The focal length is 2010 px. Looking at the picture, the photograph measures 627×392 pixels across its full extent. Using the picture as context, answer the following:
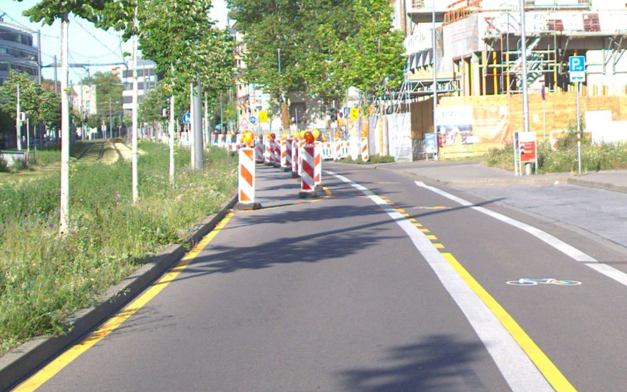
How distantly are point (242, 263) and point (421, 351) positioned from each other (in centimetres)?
910

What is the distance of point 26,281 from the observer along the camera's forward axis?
14.6 meters

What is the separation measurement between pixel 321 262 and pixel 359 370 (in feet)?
33.4

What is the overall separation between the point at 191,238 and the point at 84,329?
35.6ft

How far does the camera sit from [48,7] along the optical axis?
25673 mm

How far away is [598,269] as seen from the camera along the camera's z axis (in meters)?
22.1

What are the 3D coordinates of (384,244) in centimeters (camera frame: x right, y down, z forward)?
(94, 63, 2649)

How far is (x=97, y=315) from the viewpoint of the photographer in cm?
1542

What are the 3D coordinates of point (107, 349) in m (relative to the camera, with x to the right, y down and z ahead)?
(-1.44, 1.07, 14.16)

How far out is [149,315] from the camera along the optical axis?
55.2 feet

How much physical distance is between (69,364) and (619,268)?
10.3 metres

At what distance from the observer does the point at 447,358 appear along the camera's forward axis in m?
13.5

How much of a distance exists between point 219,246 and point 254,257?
223 cm

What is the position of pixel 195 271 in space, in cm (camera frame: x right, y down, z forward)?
(-127, 81, 2186)

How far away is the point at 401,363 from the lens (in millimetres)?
13167

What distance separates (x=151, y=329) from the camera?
15.6 metres

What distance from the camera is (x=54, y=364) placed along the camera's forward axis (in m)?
13.1
